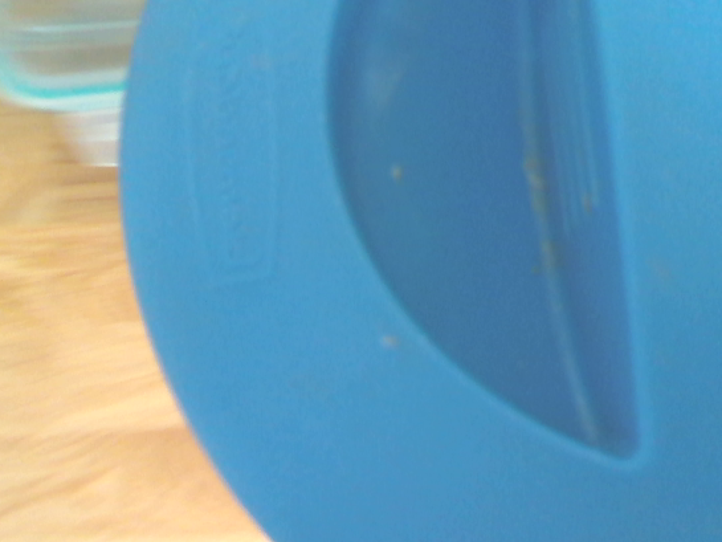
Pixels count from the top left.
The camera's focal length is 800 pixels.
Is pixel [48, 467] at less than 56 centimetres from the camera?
Yes
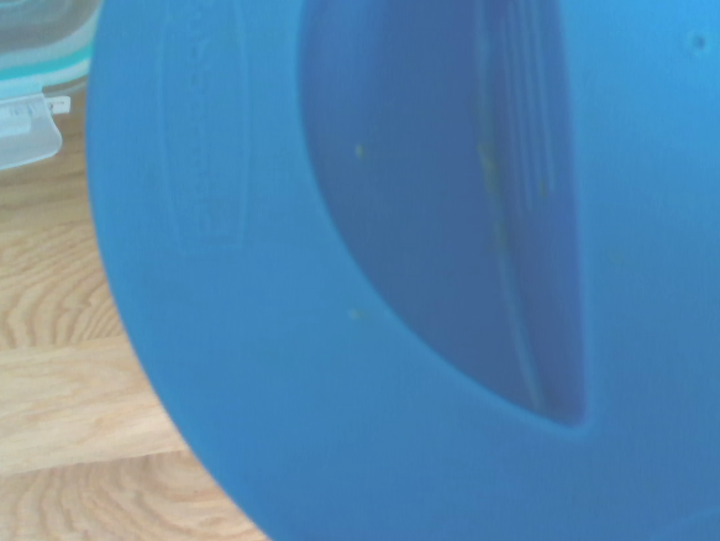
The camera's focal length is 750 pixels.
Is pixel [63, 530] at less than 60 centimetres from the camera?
Yes
